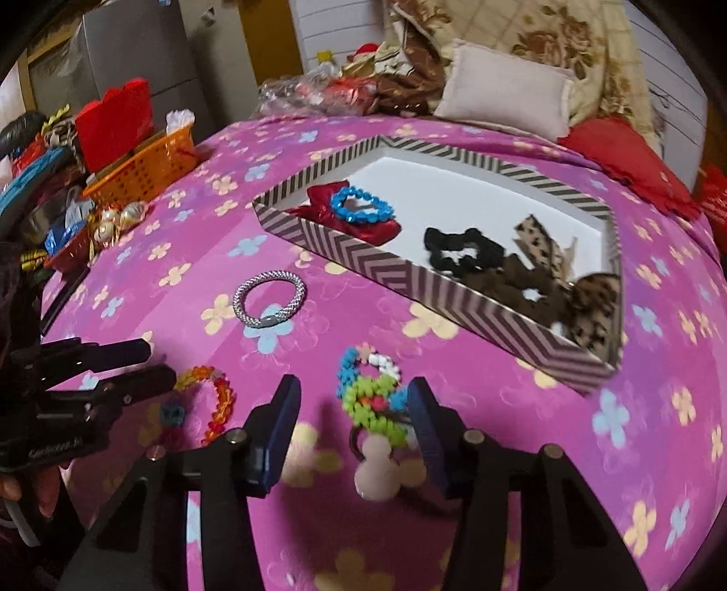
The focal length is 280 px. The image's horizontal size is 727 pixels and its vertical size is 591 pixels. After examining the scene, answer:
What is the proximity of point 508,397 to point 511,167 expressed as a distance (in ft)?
0.867

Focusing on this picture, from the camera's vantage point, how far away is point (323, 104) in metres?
0.733

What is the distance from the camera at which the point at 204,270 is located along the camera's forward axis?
255 millimetres

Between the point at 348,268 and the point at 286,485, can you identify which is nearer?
the point at 286,485

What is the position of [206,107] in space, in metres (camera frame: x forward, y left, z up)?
(1.031, 0.769, 1.081)

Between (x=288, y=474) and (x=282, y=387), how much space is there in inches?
2.42

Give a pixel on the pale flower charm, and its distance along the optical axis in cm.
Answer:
(379,473), 11.9 cm

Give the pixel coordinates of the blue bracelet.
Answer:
[361, 205]

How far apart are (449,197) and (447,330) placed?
0.568 ft

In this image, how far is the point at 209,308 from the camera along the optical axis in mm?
218

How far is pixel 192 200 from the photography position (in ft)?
1.274

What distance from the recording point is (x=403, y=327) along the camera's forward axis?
181 mm

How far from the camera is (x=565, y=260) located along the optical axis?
0.170 m

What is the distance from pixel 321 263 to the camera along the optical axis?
232mm

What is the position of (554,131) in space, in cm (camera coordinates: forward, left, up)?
(48.0, -55.2, 48.8)

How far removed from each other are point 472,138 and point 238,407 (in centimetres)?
47.9

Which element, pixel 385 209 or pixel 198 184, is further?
pixel 198 184

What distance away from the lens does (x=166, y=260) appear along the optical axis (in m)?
0.286

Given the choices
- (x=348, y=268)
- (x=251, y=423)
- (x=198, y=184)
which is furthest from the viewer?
(x=198, y=184)
